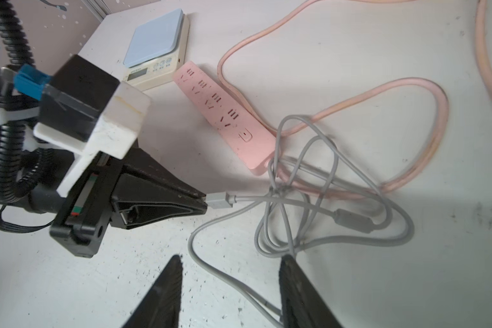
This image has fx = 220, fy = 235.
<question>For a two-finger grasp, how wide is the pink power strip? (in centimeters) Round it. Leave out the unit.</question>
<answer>4</answer>
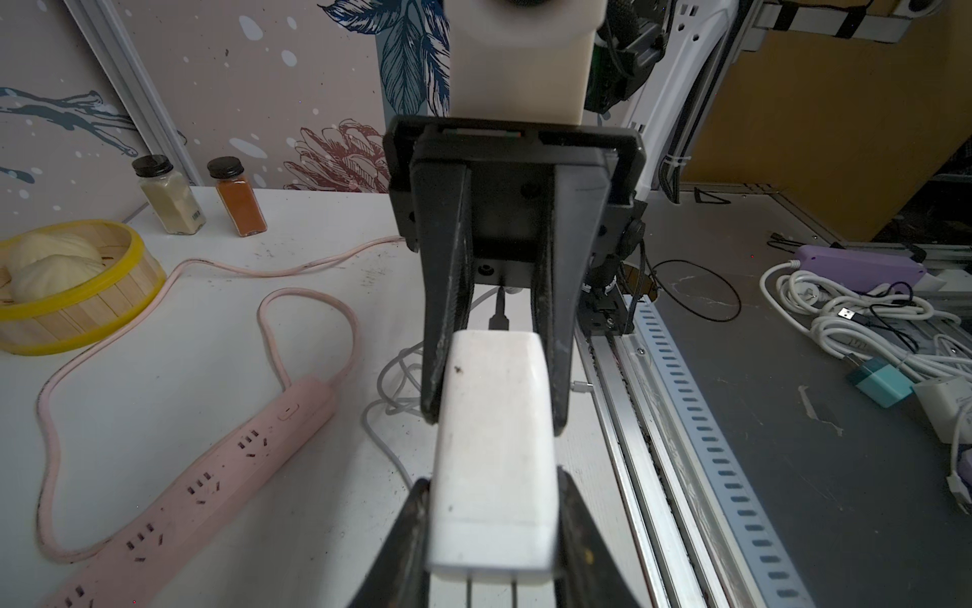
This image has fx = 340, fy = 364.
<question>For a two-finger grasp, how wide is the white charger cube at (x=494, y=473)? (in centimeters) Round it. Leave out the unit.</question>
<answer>3</answer>
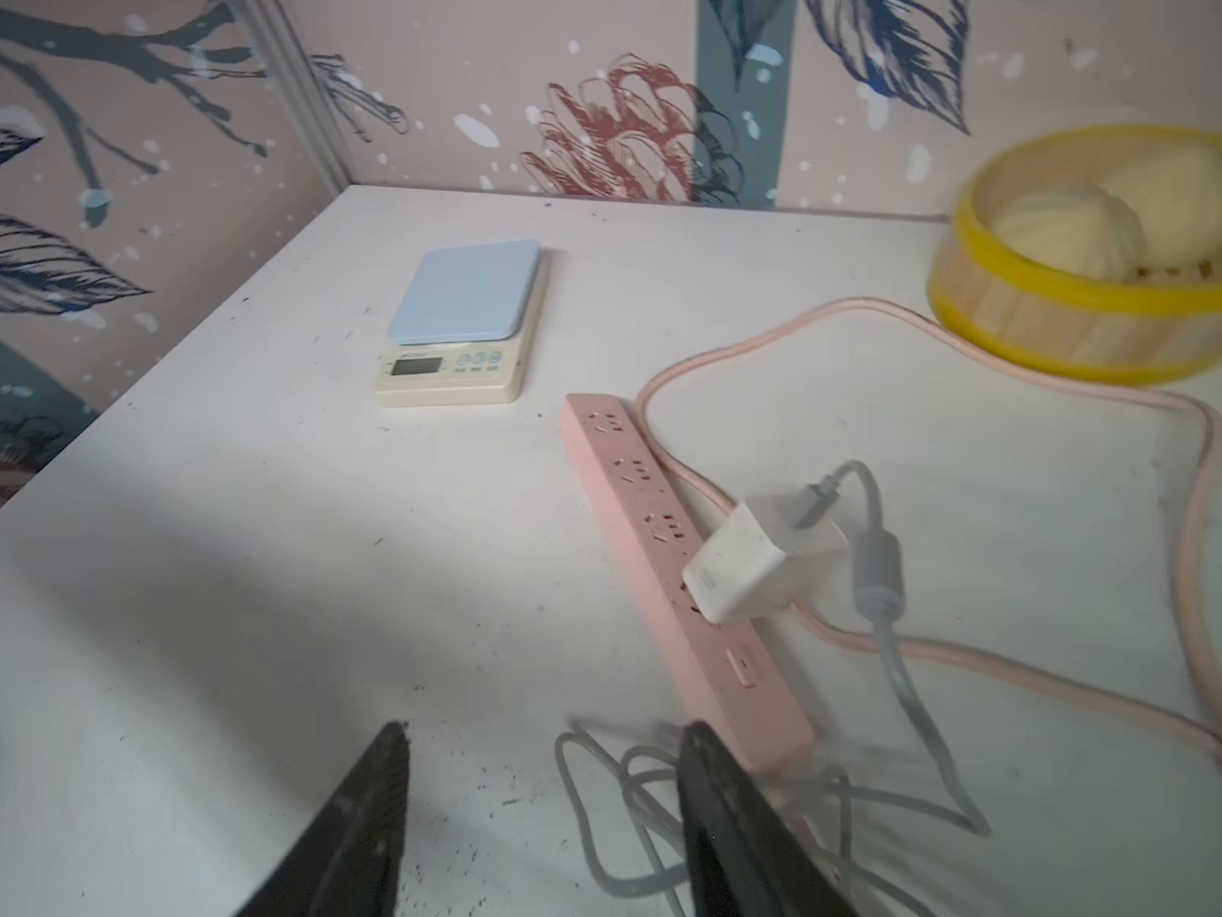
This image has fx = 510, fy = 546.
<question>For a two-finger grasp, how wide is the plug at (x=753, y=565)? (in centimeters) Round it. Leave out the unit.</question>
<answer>6</answer>
